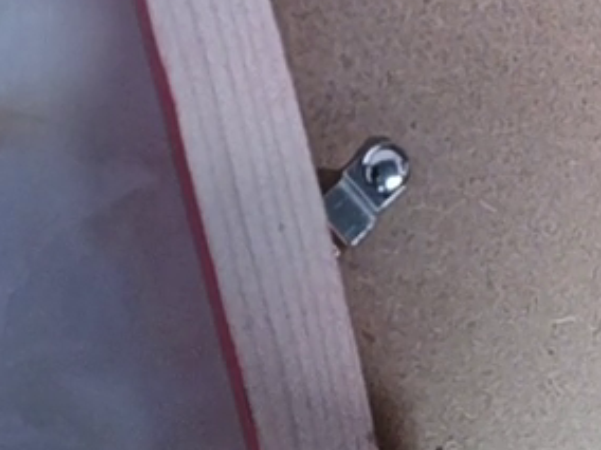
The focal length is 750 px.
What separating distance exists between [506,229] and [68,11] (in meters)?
0.077

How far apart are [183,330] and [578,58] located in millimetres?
81

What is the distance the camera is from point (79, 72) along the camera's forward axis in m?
0.105

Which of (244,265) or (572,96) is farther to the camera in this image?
(572,96)

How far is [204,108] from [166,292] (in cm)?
3.0

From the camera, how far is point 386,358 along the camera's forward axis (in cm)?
11.6

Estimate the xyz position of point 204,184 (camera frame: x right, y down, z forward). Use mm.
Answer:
(-12, -5, 96)

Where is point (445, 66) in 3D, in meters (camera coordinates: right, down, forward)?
(0.024, -0.025, 0.116)

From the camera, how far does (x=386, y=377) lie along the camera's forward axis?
0.116 m

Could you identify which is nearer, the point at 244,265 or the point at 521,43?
the point at 244,265

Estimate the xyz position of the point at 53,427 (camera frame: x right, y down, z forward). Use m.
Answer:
(-0.036, 0.032, 0.107)

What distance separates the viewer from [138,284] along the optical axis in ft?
0.357

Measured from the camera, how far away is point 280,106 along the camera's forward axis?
98 mm

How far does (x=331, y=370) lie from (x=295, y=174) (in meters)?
0.027

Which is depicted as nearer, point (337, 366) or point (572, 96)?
point (337, 366)

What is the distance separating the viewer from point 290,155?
98 millimetres

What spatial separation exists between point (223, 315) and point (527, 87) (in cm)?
6.2

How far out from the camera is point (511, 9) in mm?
119

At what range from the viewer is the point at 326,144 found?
4.39 inches

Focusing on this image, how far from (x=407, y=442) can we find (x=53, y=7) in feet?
0.287

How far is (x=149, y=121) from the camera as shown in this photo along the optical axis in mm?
108
